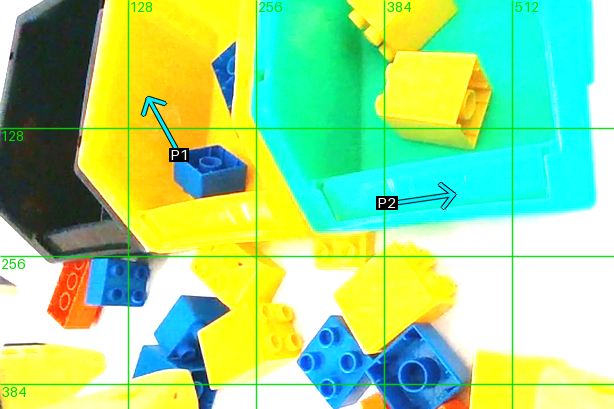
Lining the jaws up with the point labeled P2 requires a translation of 1.4 inches to the right and 0.2 inches up.
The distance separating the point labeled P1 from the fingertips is 9.6 inches.
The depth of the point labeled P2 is 6.9 inches.
